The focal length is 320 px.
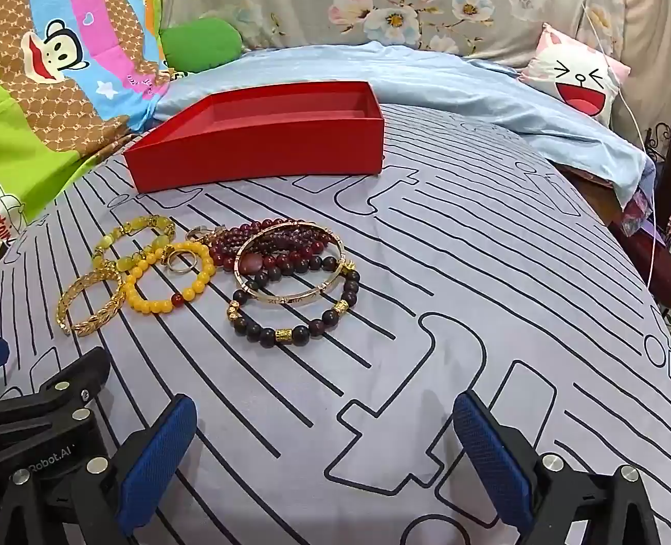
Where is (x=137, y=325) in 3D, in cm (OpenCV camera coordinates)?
(-11.3, 2.8, 15.5)

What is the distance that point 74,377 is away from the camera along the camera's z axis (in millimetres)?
95

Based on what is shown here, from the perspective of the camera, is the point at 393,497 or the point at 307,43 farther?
the point at 307,43

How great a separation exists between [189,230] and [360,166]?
147 millimetres

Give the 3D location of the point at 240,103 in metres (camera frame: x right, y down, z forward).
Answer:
(-0.141, -0.263, 0.424)

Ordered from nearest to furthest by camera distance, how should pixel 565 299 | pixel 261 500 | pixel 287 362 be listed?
pixel 261 500 < pixel 287 362 < pixel 565 299

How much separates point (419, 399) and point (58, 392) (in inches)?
5.70

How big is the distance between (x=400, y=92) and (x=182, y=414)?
0.597 meters

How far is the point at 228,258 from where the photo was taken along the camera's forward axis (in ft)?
0.595

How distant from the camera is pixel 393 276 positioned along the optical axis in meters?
0.176

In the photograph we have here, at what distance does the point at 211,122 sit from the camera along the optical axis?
431mm

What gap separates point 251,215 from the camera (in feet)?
0.749

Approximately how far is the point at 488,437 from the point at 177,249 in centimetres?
20.6

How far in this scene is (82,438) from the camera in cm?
6.8

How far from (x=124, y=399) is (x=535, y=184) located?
37.0 centimetres

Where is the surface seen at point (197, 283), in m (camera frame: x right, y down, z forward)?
(-0.079, 0.005, 0.170)

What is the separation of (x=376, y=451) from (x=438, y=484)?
0.092 ft

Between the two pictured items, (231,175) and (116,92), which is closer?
(231,175)

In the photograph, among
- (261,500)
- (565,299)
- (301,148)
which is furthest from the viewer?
(301,148)

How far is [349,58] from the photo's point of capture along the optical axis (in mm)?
858

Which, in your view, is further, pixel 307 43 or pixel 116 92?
pixel 307 43

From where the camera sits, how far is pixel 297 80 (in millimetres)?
524

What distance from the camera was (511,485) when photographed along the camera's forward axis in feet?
0.194
